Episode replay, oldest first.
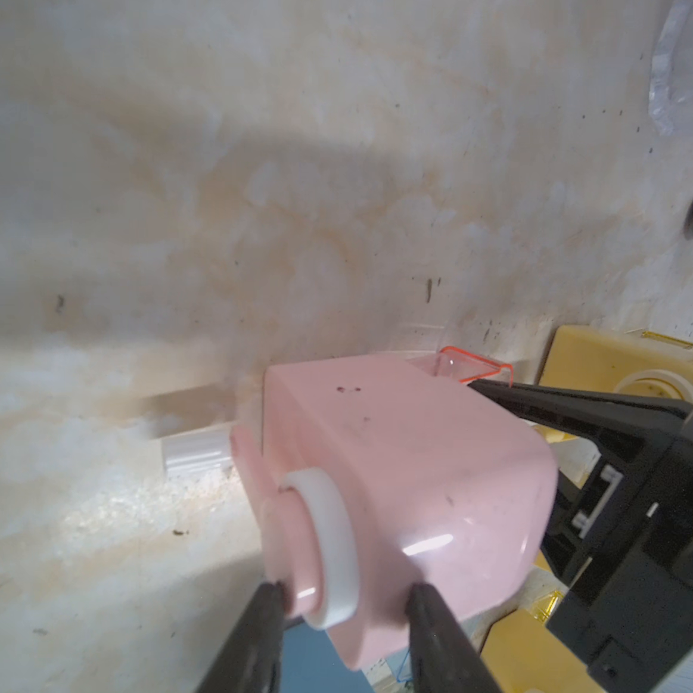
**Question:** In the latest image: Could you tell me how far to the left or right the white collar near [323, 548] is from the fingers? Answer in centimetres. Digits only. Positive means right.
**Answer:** -0.1

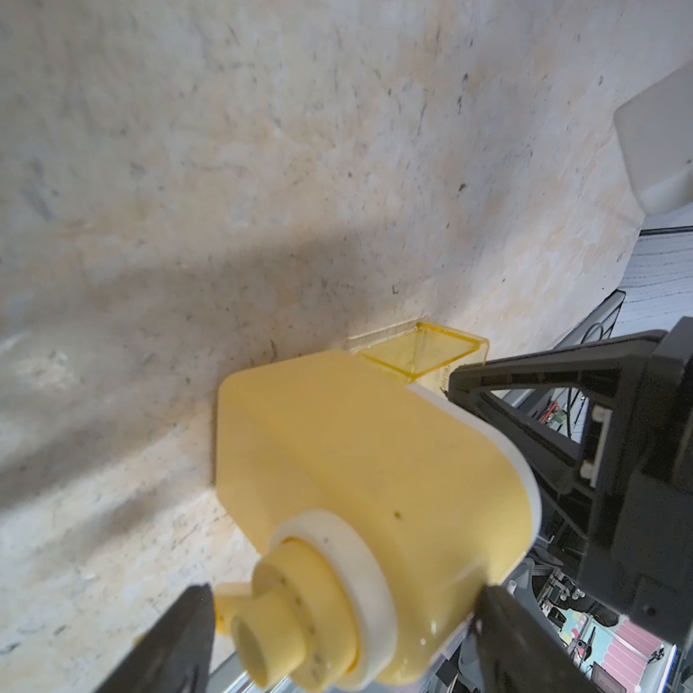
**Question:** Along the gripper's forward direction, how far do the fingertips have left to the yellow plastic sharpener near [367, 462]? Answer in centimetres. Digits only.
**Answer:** 0.9

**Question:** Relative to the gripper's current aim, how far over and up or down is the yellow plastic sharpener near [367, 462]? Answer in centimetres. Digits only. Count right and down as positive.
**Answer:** [+0.9, -2.7]

